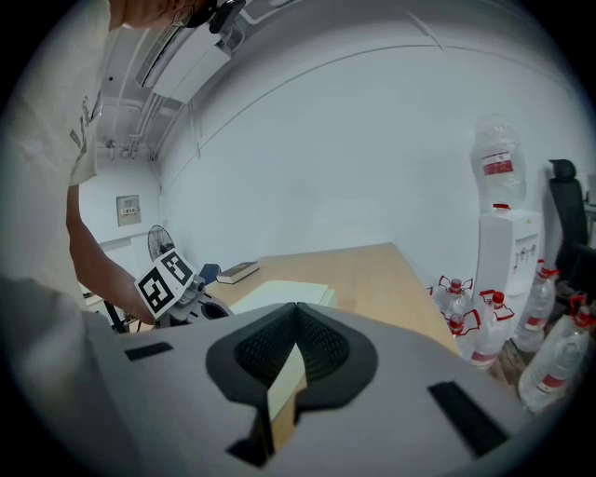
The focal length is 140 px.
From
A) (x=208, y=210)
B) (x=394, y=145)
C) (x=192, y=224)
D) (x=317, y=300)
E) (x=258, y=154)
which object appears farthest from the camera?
(x=192, y=224)

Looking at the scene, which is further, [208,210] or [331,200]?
[208,210]

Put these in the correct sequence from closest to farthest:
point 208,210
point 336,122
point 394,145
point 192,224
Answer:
point 394,145 → point 336,122 → point 208,210 → point 192,224

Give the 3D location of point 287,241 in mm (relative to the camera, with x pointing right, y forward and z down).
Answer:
(-88, 1061, 53)

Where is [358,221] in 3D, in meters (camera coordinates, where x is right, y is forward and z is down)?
(0.360, 0.818, -0.083)

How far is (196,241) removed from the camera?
1698 mm

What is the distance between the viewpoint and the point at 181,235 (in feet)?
6.311

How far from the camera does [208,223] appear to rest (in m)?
1.487

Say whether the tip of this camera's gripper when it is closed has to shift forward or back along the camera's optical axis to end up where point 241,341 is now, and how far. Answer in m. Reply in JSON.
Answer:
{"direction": "back", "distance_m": 0.052}

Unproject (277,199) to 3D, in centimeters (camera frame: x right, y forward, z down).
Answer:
(-16.4, 103.2, -26.3)

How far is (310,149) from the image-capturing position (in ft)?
2.797

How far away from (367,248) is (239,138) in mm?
1372

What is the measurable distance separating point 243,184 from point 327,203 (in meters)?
0.755

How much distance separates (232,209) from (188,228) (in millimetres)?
1113

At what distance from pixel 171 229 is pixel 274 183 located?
8.098ft

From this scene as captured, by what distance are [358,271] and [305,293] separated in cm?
27.2

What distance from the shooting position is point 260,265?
933 mm

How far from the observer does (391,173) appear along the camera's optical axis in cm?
68.2

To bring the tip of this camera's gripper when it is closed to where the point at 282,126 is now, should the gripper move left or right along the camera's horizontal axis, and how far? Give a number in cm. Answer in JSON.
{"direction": "left", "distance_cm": 11.5}

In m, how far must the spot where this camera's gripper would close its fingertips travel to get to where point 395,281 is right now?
0.416

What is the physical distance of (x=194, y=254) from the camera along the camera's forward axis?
181.6 centimetres

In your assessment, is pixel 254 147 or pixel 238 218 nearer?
pixel 254 147

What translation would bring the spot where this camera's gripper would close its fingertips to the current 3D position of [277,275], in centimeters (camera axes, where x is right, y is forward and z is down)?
(-9.8, 58.0, 15.0)

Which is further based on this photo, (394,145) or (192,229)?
(192,229)

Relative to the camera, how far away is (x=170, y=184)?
1863mm

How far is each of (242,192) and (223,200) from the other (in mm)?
300

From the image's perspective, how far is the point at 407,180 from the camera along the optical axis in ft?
2.133
